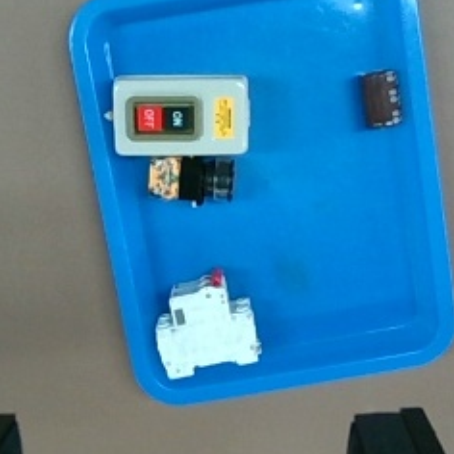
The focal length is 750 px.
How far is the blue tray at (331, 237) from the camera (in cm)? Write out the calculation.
Physical size ≈ 26.4 cm
Opposite edges: (100, 206), (436, 150)
Apparent size = √((436 − 100)² + (206 − 150)²) = 341 px
Distance from the camera = focal length × physical size / apparent size = 750 × 26.4 / 341 = 58.1 cm
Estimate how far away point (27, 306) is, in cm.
62.5
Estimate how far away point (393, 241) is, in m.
0.617
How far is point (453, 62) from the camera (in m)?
0.596
